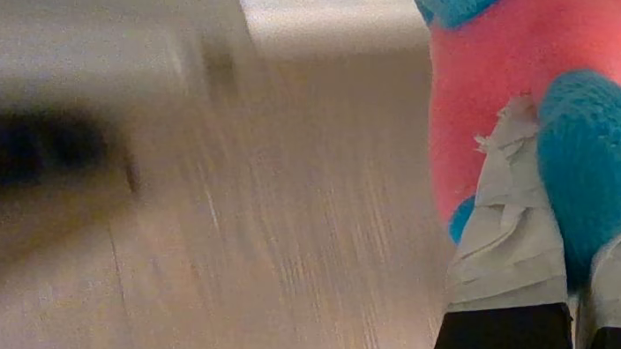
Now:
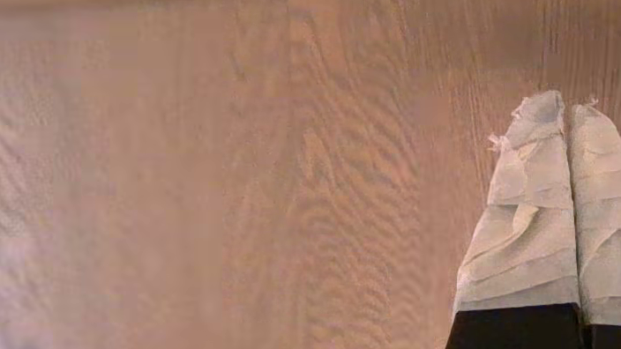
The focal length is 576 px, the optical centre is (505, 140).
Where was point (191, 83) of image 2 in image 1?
out of view
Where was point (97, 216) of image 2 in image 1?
out of view
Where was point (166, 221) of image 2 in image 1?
out of view
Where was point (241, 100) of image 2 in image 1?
out of view
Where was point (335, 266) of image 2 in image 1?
out of view
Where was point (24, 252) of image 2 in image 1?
out of view
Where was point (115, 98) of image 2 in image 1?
out of view
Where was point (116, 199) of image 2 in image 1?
out of view
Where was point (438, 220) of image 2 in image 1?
out of view
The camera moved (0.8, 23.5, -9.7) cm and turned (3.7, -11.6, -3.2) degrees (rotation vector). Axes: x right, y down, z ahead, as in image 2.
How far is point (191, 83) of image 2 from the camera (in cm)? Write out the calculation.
In image 1: out of view, so can't triangulate
Estimated depth: about 59.8 cm
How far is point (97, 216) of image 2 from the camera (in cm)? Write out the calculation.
In image 1: out of view, so can't triangulate
Estimated depth: about 62.0 cm
